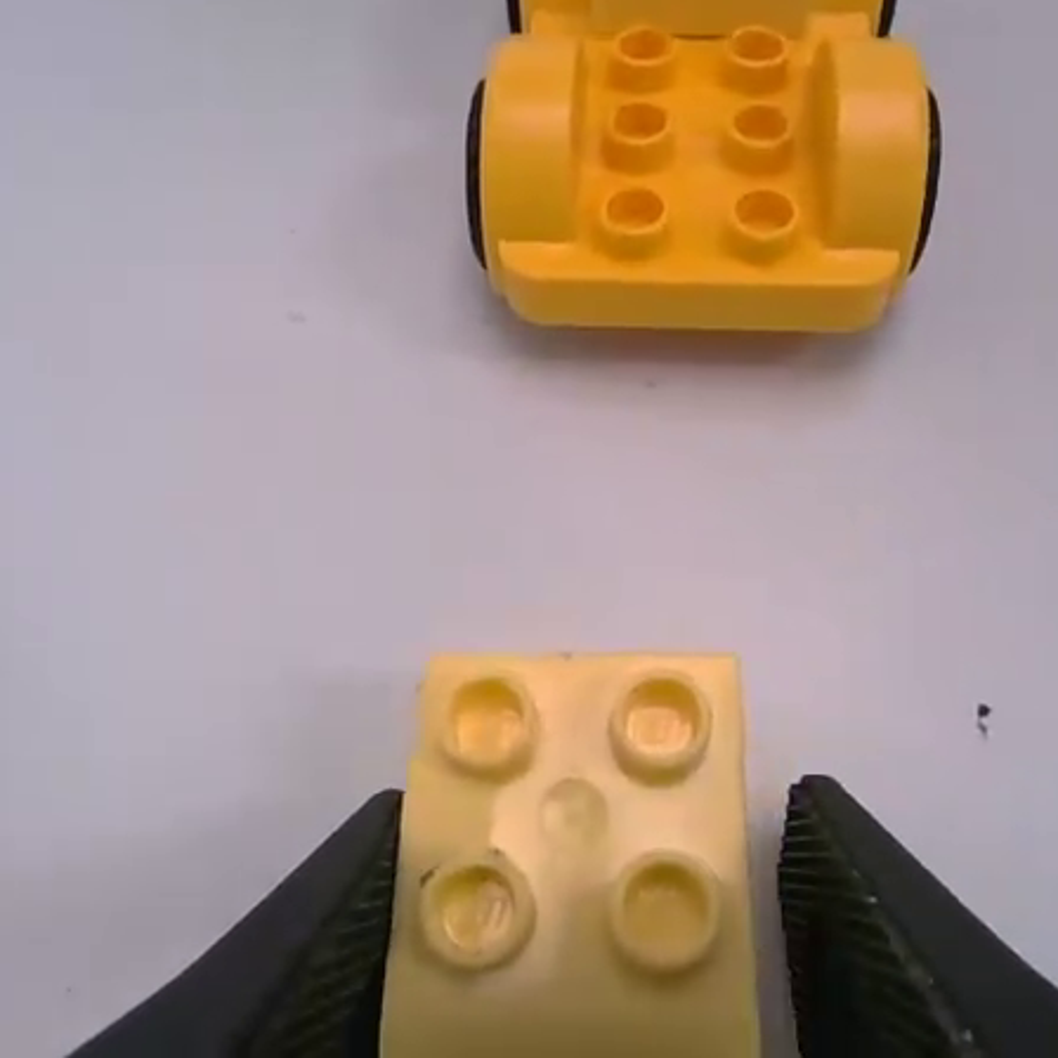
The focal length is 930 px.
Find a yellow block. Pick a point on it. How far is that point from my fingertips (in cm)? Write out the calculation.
Where the fingertips would meet: pixel (605, 834), depth ≈ 9.5 cm
Yellow block: pixel (572, 856), depth ≈ 8.1 cm
Forward = object depth − fingertip depth = 8.1 − 9.5 = -1.4 cm
Right of the fingertips ≈ -0.3 cm
Down from the fingertips ≈ -0.3 cm
Straight-line distance = √(forward² + right² + down²) = √((-1.4)² + (-0.3)² + (-0.3)²) = 1.5 cm
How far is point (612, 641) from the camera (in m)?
0.113
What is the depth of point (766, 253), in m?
0.113
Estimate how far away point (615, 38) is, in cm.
12.9
